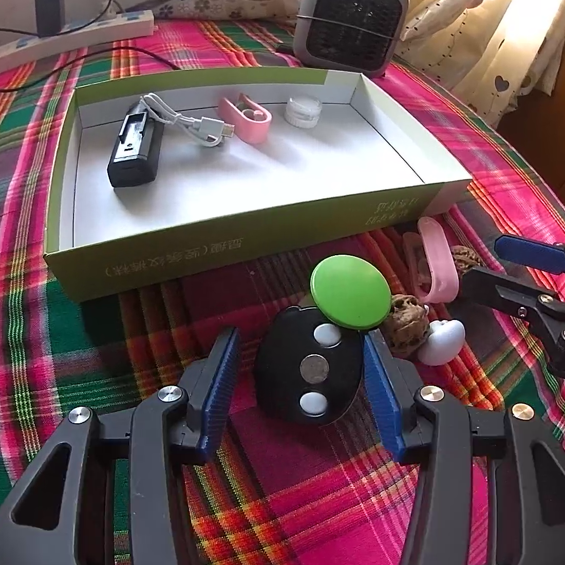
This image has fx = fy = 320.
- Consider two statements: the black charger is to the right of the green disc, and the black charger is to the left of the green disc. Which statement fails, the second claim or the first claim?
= the first claim
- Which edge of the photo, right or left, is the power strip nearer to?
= left
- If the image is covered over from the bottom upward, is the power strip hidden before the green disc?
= no
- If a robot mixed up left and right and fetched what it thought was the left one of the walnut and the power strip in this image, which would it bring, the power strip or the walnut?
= the walnut
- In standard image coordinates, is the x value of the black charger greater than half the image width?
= no
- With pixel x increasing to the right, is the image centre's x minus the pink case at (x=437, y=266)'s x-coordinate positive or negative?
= negative
